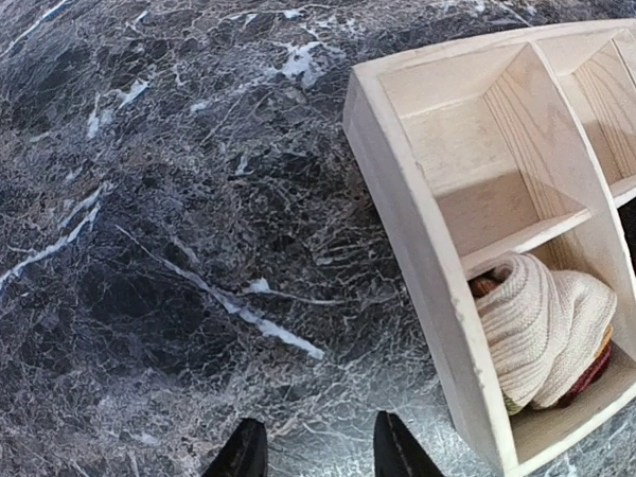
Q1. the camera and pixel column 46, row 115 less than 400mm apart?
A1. yes

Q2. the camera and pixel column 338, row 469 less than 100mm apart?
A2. no

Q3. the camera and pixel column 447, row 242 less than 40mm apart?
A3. no

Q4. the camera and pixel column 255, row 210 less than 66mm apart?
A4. no

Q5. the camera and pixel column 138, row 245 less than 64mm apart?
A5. no

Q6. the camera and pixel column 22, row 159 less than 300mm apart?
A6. yes

